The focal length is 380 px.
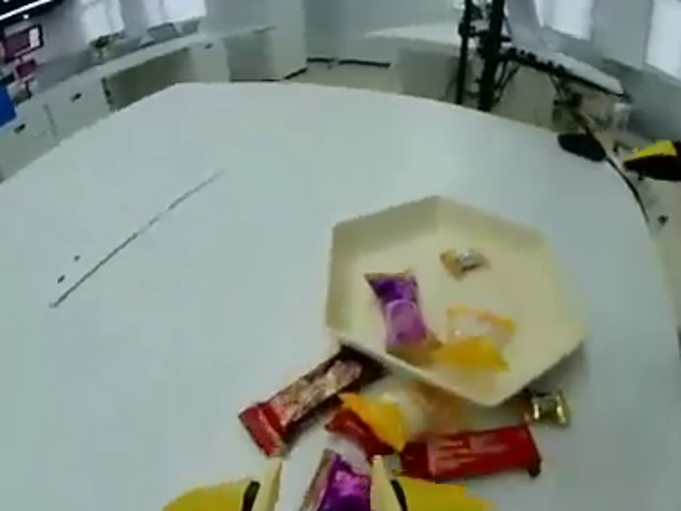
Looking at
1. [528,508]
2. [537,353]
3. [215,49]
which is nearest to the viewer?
[528,508]

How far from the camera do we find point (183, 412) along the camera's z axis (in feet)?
0.73

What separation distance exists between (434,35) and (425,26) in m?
0.78

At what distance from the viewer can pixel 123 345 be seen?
0.876ft

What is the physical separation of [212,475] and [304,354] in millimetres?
106

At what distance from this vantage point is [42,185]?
1.834 feet

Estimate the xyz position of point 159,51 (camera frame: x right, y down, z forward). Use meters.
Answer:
(-1.365, -1.680, 2.471)

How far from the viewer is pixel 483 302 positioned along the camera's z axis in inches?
11.53

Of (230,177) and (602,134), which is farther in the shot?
(602,134)

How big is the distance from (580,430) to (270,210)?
14.11 inches

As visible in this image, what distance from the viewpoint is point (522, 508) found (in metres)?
0.17

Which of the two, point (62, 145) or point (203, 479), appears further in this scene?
point (62, 145)

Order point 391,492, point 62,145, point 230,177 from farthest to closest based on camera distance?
point 62,145 → point 230,177 → point 391,492

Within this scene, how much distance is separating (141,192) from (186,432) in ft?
1.22

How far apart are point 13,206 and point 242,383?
2.047ft

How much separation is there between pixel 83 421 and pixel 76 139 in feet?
2.66

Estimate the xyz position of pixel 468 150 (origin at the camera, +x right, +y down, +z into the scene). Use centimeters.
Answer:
(19.4, -16.4, 54.6)

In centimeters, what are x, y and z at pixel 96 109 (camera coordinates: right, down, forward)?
(-146.1, -97.6, 189.0)

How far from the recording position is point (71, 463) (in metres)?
0.18

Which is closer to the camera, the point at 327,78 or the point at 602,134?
the point at 602,134

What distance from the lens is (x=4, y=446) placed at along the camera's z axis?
0.600 feet

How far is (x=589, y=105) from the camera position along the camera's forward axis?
3.16 m

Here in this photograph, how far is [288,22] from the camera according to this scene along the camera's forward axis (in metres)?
3.85
